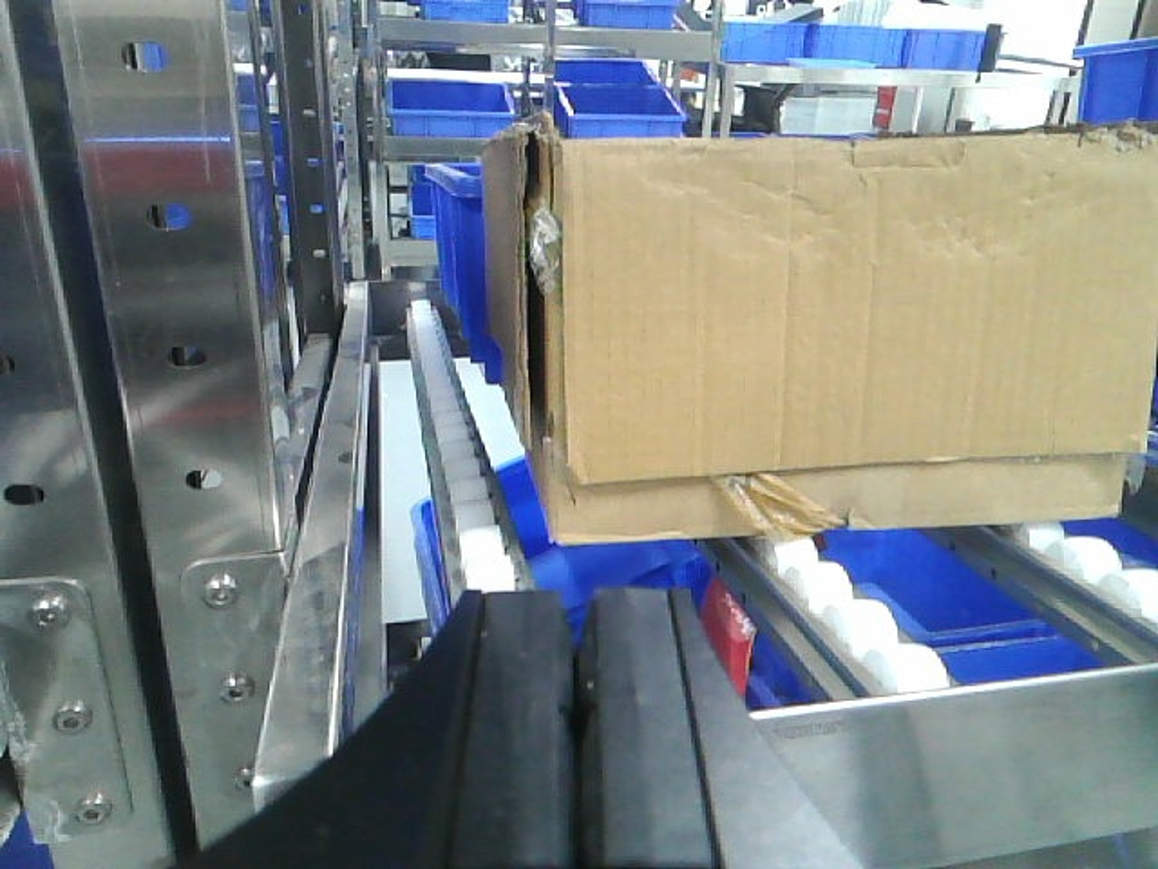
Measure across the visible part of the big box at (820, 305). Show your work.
Actual span ≈ 18.2 cm
Opposite edges: (820, 142), (820, 525)
Span in the image = 525 − 142 = 383 px
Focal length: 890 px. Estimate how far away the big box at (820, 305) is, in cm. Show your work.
Depth = focal length × actual span / span in the image = 890 × 18.2 / 383 = 42.3 cm
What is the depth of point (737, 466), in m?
0.423
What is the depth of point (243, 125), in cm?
29.6
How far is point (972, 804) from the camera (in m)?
0.301
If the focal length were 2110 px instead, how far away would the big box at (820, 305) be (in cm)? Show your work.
Depth = focal length × actual span / span in the image = 2110 × 18.2 / 383 = 100.3 cm
